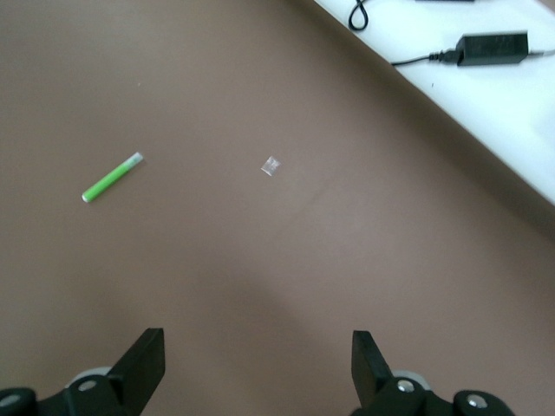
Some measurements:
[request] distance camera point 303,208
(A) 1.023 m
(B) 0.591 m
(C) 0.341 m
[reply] (B)
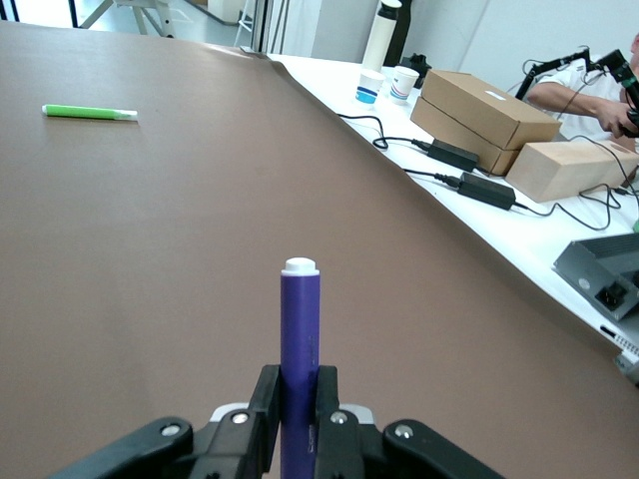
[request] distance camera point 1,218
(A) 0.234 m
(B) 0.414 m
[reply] (B)
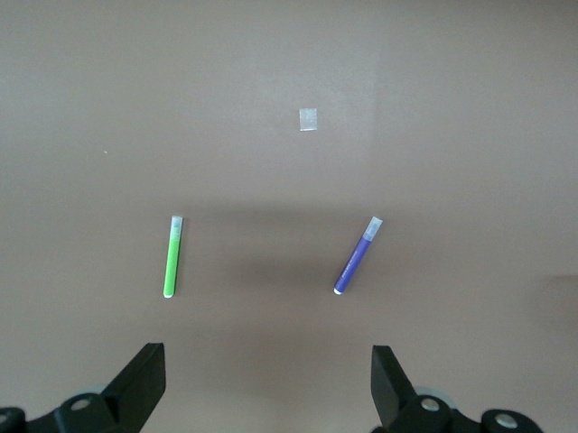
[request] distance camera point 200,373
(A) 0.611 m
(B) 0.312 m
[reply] (A)
